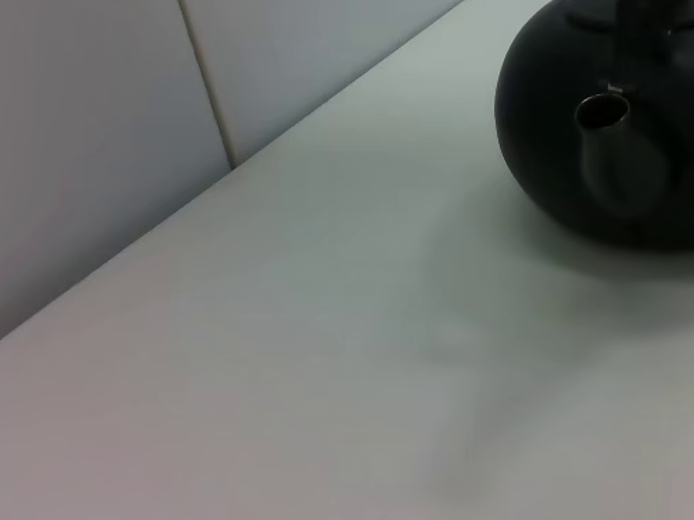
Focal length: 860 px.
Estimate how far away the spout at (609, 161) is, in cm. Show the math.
Actual span ≈ 2.5 cm
Edges: (582, 179), (649, 135)
Span in pixels = sqrt((649 - 582)^2 + (179 - 135)^2) = 80 px
Depth = focal length * actual span / span in pixels = 860 * 2.5 / 80 = 26.9 cm
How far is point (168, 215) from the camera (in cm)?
43.6
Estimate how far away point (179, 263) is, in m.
0.386
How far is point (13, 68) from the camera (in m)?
0.356
